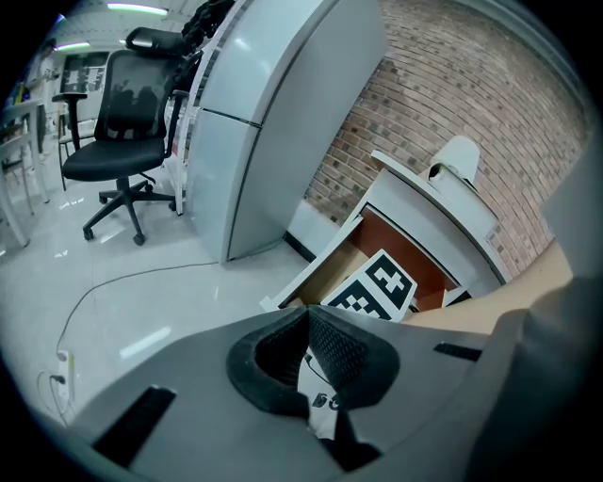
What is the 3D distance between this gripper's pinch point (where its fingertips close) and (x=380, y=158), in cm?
25.2

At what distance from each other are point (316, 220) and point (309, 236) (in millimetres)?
130

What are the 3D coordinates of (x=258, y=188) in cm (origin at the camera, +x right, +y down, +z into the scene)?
(-18.9, -21.2, 56.0)

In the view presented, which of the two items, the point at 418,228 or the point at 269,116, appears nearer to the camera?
the point at 418,228

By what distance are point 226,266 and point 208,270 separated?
9.8cm

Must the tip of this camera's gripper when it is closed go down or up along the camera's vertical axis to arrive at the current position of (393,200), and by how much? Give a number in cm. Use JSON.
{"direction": "up", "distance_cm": 13.4}

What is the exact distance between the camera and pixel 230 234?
60.8cm

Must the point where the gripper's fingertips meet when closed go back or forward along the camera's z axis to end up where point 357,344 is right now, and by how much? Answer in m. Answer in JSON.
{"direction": "back", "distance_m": 0.053}

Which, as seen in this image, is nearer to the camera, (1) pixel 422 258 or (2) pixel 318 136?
(1) pixel 422 258

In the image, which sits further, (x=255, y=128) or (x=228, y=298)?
(x=228, y=298)

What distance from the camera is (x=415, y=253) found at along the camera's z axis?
0.925 ft

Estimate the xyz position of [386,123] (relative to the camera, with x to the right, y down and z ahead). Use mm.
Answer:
(452, -637, 587)

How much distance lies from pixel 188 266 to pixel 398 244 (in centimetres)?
87.3

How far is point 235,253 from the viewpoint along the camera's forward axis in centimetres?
73.1

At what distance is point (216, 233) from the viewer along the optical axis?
0.599m

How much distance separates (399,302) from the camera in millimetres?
118

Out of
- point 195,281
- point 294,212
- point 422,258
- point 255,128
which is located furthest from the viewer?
point 294,212

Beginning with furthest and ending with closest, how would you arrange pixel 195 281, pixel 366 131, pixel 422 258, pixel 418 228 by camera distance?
pixel 366 131 → pixel 195 281 → pixel 422 258 → pixel 418 228

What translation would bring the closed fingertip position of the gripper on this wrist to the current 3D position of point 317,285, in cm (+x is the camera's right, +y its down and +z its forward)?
(2.3, 5.2, 20.4)

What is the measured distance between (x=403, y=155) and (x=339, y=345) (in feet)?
2.936

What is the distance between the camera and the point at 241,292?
666 mm

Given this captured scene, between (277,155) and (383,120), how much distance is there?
0.641m

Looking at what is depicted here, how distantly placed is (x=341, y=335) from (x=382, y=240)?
0.320 metres

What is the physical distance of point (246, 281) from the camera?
2.375 ft

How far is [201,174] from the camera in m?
0.548

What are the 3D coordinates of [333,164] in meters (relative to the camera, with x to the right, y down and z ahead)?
(0.181, -0.474, 0.823)

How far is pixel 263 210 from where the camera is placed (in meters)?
0.692
